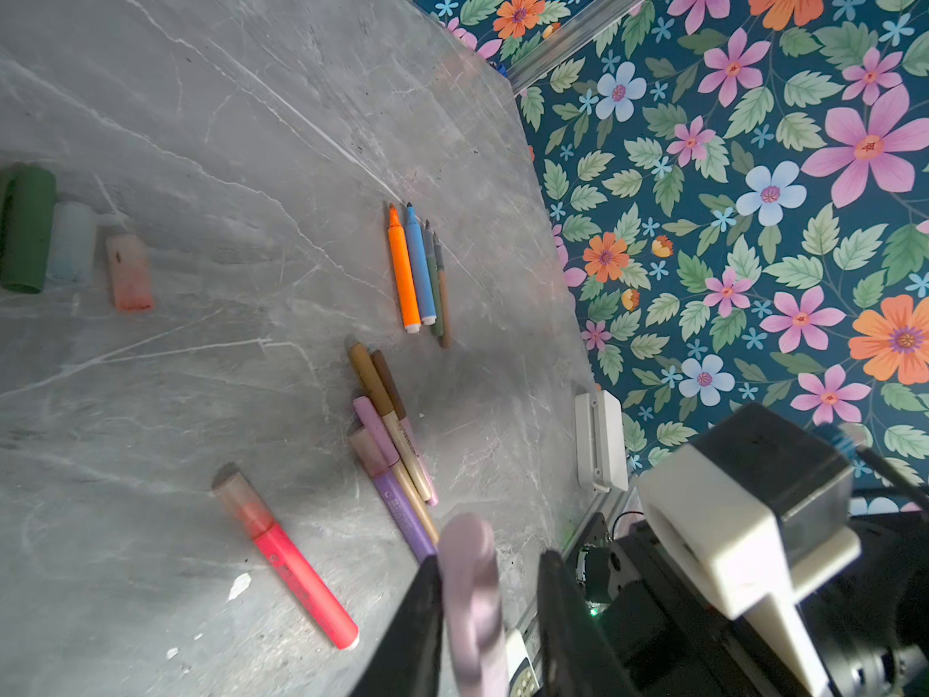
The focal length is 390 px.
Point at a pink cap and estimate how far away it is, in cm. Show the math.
Location: (364, 408)
Opposite edges: (358, 397), (396, 462)
Apparent size = sqrt((396 - 358)^2 + (462 - 397)^2) = 75 px
Actual size: about 5.8 cm
Distance = focal length * actual size / apparent size = 390 * 5.8 / 75 = 30.2 cm
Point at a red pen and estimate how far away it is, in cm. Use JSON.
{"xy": [241, 499], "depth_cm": 22.4}
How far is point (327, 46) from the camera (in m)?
0.376
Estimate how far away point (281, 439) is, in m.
0.261
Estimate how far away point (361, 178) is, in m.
0.375
